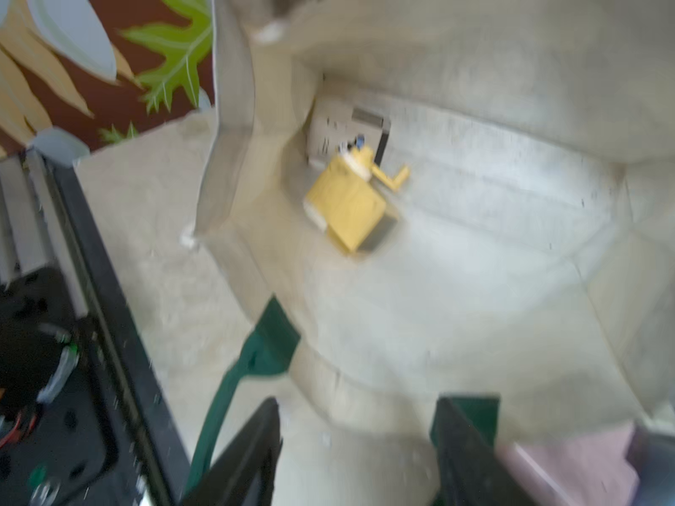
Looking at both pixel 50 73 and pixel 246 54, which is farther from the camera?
pixel 50 73

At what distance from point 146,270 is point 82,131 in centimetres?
26.3

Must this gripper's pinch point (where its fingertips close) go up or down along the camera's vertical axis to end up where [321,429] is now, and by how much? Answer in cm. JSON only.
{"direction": "down", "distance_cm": 7.7}

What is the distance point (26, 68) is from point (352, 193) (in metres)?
0.41

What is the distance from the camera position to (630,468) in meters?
0.15

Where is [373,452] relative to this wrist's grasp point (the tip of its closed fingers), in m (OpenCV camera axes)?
(0.020, 0.089, 0.116)

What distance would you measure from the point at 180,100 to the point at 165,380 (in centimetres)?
40.7

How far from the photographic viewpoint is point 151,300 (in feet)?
0.94

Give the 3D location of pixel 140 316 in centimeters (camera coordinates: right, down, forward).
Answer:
(-18.4, 5.5, 28.0)

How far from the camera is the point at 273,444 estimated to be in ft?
0.30

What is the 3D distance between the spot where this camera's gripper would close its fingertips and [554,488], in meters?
0.15

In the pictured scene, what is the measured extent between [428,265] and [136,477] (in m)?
0.28

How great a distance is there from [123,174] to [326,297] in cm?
31.2

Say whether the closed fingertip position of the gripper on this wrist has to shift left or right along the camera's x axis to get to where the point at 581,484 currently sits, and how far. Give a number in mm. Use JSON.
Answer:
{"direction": "right", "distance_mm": 132}

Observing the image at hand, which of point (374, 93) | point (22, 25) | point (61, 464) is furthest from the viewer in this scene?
point (22, 25)

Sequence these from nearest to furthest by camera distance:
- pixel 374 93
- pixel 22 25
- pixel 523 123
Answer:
pixel 523 123, pixel 374 93, pixel 22 25

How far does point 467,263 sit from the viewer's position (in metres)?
0.28

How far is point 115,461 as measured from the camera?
0.714 ft

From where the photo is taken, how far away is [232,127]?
157 millimetres

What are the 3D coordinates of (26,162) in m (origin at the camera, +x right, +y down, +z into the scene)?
(-0.395, -0.108, 0.390)

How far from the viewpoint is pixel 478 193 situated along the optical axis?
30.0cm

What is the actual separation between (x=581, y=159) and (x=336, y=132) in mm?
238

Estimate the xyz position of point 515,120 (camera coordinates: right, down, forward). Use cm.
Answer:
(17.0, -11.8, 25.8)

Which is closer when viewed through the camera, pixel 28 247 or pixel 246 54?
pixel 246 54

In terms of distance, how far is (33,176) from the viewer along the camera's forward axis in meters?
0.38

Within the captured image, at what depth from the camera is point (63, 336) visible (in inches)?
9.99

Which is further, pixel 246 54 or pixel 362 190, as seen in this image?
pixel 362 190
